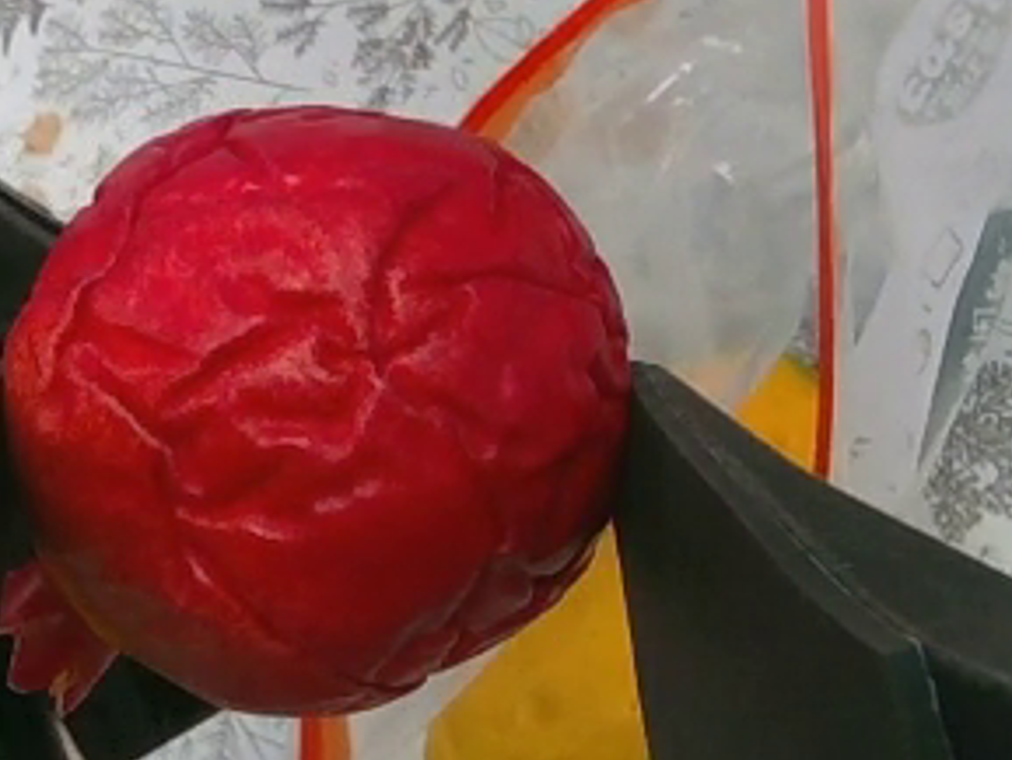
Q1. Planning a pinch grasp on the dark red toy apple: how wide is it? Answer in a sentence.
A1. The dark red toy apple measures 2 in across.

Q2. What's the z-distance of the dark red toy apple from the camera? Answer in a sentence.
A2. The distance between the lens and the dark red toy apple is 5 in.

